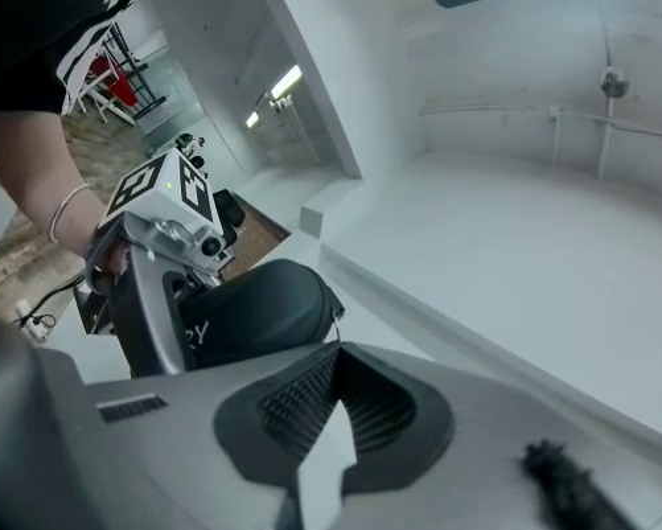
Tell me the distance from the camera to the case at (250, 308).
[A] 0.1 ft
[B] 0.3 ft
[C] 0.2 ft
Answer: B
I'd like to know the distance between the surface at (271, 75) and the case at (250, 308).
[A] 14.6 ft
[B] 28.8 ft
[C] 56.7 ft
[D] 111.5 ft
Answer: A
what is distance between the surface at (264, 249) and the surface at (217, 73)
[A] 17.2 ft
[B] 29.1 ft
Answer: A
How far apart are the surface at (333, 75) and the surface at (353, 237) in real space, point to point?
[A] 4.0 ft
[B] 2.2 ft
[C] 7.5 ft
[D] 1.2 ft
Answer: A
